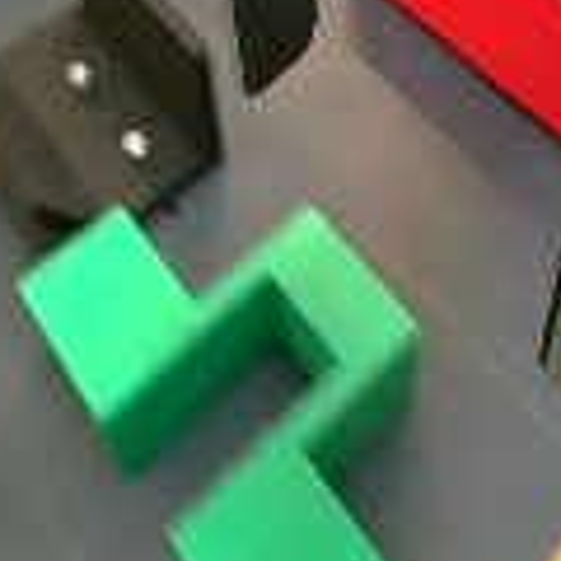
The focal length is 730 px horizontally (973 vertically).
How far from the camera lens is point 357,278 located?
0.880ft

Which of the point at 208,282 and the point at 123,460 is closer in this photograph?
the point at 123,460

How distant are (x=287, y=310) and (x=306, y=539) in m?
0.074

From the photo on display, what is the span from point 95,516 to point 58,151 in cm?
14.0

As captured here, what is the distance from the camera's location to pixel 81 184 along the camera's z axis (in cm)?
33.6

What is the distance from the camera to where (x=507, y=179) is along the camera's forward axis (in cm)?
32.6

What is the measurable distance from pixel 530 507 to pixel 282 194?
151 millimetres

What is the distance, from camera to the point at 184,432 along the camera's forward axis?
0.918 ft

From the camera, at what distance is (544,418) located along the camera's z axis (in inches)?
10.44

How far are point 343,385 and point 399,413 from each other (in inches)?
1.48

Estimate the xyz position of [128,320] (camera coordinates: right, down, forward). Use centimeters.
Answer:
(-5.4, 1.1, 27.0)

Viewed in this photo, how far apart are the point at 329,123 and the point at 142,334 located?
5.28 inches

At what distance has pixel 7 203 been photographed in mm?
347

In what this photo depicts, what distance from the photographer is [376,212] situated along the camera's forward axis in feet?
1.062

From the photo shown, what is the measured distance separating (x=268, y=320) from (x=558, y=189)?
0.141 meters

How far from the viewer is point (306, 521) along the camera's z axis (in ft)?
0.735

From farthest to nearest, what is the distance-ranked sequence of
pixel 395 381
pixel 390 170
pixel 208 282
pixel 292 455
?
pixel 390 170
pixel 208 282
pixel 395 381
pixel 292 455

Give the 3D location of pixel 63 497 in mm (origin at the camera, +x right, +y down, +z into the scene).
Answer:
(-78, 59, 272)

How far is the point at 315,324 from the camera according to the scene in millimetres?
260

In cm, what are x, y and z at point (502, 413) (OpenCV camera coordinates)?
(8.4, 3.8, 26.8)

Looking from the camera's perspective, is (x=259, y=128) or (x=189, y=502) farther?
(x=259, y=128)

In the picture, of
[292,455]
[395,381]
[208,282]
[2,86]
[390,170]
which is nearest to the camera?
[292,455]

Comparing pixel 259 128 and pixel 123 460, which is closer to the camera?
pixel 123 460
